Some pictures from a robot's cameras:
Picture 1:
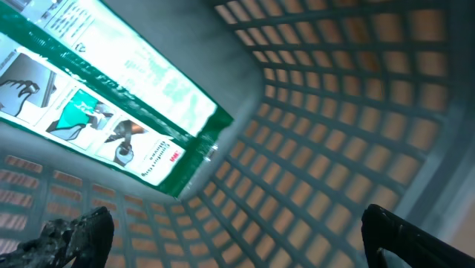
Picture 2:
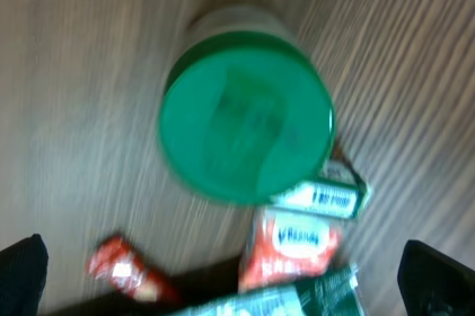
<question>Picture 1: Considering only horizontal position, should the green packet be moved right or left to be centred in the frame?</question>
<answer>right</answer>
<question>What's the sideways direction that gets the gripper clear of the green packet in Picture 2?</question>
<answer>left</answer>
